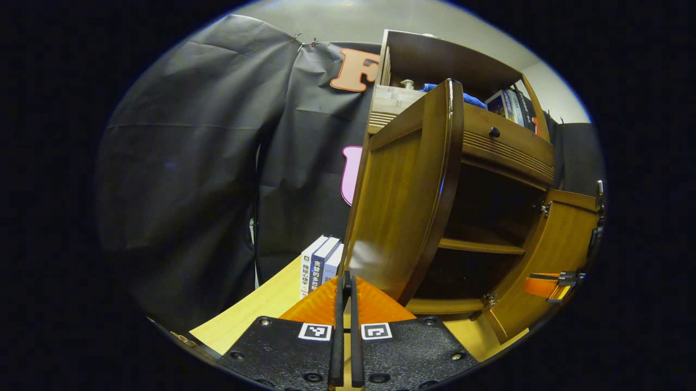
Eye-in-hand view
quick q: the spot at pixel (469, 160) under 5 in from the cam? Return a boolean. False
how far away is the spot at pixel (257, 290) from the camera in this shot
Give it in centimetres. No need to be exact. 46 cm.
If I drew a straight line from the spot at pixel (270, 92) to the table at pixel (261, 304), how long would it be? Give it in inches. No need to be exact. approx 33 in
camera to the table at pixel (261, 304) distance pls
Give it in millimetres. 400 mm.
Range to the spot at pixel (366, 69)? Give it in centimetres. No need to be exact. That's 64 cm.
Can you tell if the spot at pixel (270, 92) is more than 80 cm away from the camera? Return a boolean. False
